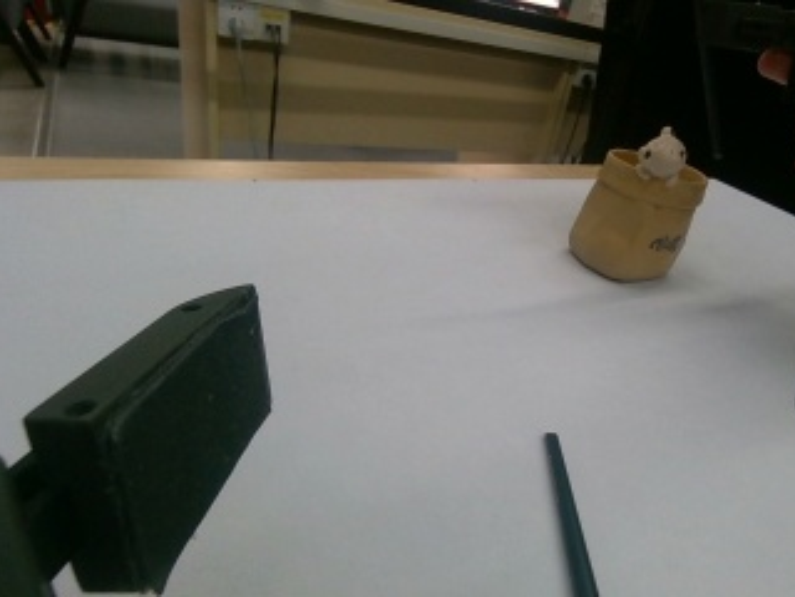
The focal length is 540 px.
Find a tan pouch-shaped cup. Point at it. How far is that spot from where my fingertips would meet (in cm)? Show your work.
Where the fingertips would meet: pixel (525, 308), depth ≈ 11.2 cm
Tan pouch-shaped cup: pixel (637, 215), depth ≈ 36.2 cm
Ahead = object depth - fingertip depth = 36.2 - 11.2 = 25.0 cm
Right of the fingertips ≈ 9.8 cm
Down from the fingertips ≈ -5.8 cm
Distance = √(ahead² + right² + down²) = √(25.0² + 9.8² + (-5.8)²) = 27.5 cm
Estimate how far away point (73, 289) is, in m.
0.247
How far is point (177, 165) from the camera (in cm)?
44.4
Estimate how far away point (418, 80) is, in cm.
166.1
